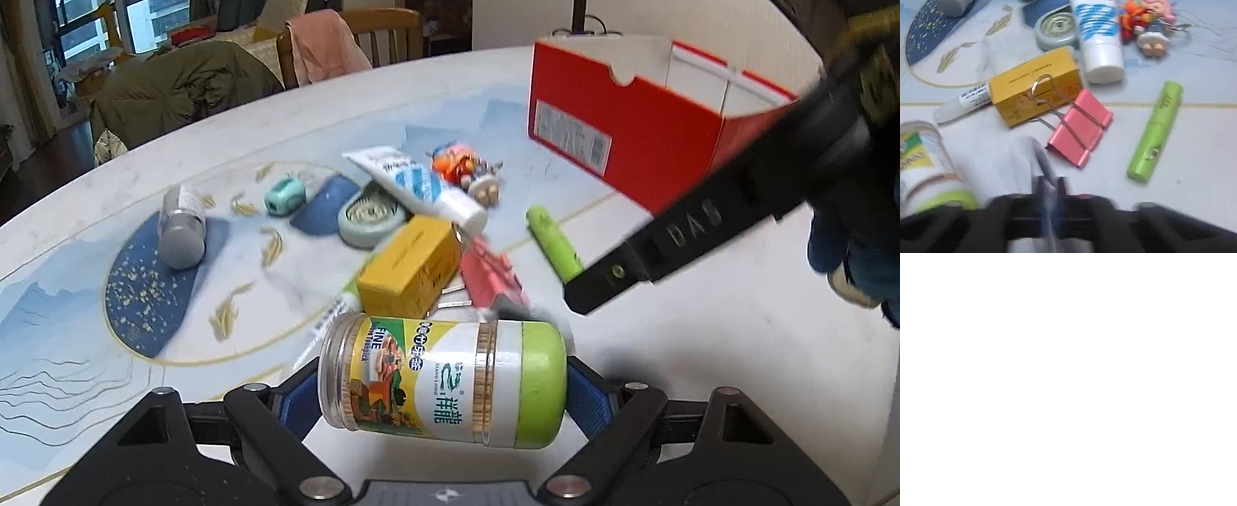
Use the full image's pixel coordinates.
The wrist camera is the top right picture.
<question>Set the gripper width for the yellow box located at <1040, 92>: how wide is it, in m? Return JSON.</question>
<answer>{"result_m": 0.043}</answer>
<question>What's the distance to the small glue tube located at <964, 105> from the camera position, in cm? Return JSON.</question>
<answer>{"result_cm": 24.9}</answer>
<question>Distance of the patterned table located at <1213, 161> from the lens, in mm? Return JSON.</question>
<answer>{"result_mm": 191}</answer>
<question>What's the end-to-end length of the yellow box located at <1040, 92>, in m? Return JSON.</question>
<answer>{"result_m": 0.070}</answer>
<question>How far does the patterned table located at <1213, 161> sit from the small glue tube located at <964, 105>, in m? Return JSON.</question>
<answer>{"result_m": 0.211}</answer>
